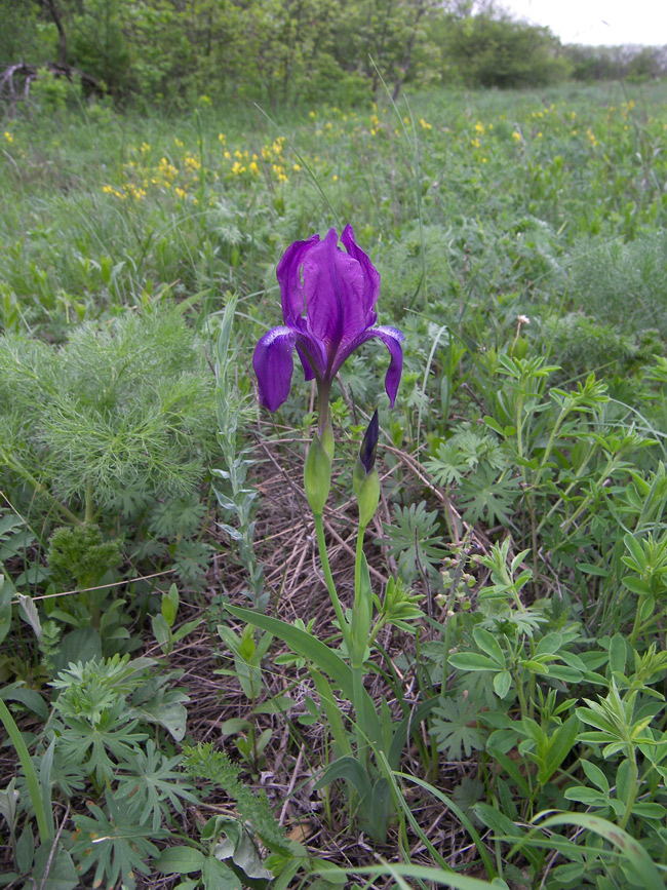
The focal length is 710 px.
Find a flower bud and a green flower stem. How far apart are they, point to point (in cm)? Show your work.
Flower bud: at (367, 473), depth ≈ 33.1 cm
Green flower stem: at (352, 664), depth ≈ 32.8 cm
Gap across the image ≈ 8.8 cm
Depth gap = 33.1 - 32.8 = 0.3 cm
Distance = sqrt(gap across the image^2 + depth gap^2) = sqrt(8.8^2 + 0.3^2) = 8.8 cm
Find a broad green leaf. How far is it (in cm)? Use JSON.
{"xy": [320, 661], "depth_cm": 33.2}
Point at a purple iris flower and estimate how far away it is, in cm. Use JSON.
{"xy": [322, 318], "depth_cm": 32.0}
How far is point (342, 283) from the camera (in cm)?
31.4
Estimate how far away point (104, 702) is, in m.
0.35
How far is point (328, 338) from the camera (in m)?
0.33
